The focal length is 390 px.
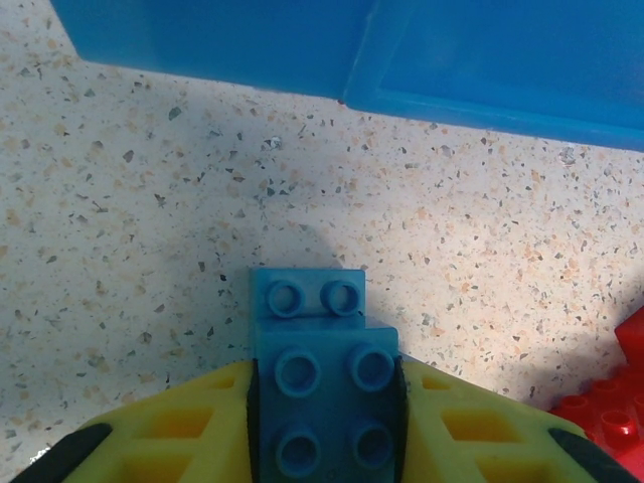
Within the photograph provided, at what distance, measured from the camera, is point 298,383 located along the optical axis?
83 millimetres

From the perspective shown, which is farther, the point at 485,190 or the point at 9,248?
the point at 485,190

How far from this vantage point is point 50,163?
110 millimetres

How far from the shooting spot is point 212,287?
12.0cm

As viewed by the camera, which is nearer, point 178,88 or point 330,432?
point 330,432

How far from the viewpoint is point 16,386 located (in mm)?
105

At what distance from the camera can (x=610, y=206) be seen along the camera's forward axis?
16.3cm

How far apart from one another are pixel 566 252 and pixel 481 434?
114 millimetres

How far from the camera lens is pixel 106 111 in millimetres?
114

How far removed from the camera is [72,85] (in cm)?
11.2

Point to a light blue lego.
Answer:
[322,386]

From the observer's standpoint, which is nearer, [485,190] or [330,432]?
[330,432]

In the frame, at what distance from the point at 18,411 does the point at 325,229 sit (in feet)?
0.33

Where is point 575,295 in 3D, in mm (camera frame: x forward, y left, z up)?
(156, -102, -22)

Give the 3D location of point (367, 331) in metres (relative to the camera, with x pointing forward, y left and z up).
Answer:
(0.087, -0.010, -0.020)

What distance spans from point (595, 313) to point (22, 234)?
8.01 inches

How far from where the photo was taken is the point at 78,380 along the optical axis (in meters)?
0.11

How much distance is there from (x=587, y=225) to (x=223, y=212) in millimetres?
144
